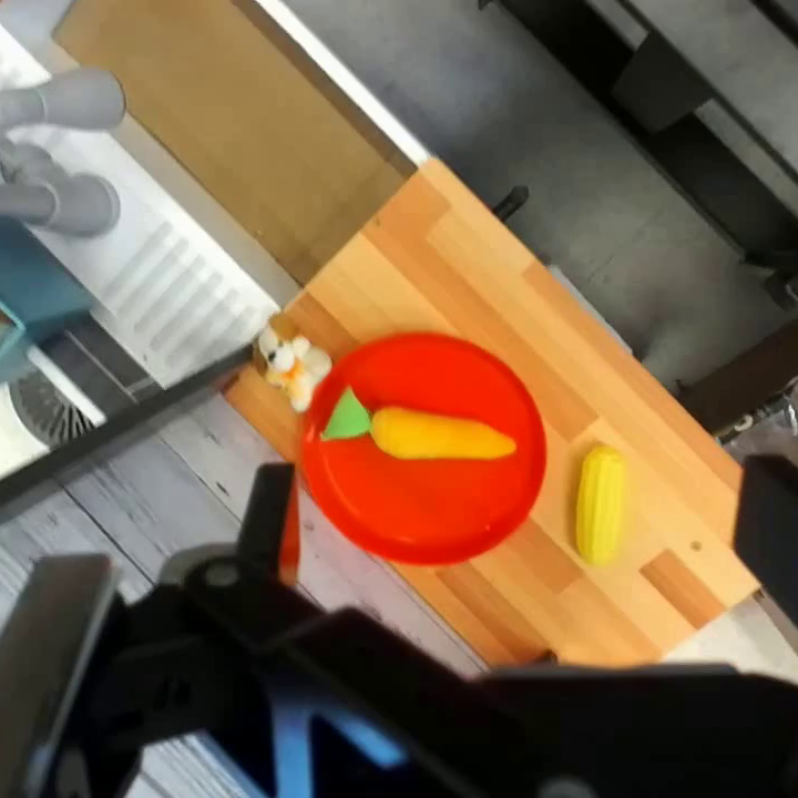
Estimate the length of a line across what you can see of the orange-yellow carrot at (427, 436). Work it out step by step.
Real size ≈ 13.3 cm
Edges: (332, 413), (506, 456)
Size in pixels = √((506 − 332)² + (456 − 413)²) = 179 px
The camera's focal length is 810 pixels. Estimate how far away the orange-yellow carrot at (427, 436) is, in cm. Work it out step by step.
Depth = focal length × real size / size in pixels = 810 × 13.3 / 179 = 60.2 cm
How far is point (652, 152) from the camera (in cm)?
110.2
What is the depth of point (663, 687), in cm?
9.4
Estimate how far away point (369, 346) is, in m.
0.600
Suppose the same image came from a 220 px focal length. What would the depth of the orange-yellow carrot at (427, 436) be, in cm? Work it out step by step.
Depth = focal length × real size / size in pixels = 220 × 13.3 / 179 = 16.3 cm
